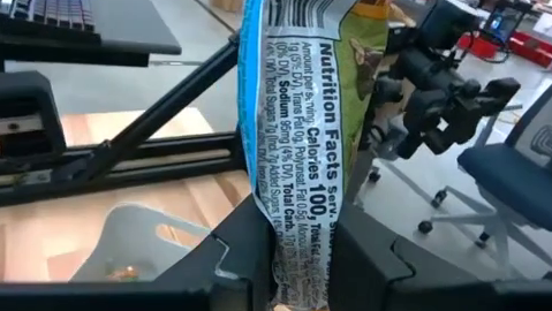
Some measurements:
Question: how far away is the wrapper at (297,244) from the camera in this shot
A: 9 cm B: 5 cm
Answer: A: 9 cm

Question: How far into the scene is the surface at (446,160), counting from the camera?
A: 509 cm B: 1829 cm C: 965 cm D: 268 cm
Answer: D: 268 cm

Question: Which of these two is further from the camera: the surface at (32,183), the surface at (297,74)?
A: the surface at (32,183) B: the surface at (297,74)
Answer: A: the surface at (32,183)

